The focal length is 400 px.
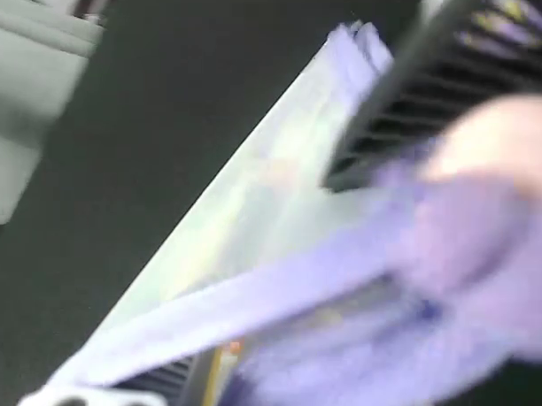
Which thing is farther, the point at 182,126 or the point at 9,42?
the point at 9,42

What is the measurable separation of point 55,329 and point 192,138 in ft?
0.799

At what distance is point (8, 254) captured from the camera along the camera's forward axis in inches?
19.01

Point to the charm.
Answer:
(494, 148)

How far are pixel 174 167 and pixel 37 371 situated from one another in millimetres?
253

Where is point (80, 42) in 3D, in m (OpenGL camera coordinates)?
(-0.282, 0.237, -0.588)

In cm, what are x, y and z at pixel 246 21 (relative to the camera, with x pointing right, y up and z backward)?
(-2.4, 17.7, -39.0)

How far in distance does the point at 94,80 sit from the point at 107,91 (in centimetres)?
3.4

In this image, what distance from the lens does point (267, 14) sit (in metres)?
0.381

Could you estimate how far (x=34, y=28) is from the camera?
1.806ft

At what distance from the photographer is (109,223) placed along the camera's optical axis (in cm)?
41.6

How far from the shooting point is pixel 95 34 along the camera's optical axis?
2.006ft

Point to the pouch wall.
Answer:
(256, 192)

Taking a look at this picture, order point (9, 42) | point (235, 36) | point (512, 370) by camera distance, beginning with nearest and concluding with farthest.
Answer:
point (512, 370)
point (235, 36)
point (9, 42)

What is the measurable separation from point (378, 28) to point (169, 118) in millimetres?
216

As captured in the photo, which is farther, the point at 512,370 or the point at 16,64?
the point at 16,64

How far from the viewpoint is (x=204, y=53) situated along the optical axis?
0.408 m

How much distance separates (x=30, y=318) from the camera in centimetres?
43.7

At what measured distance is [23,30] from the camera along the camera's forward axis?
1.807 feet
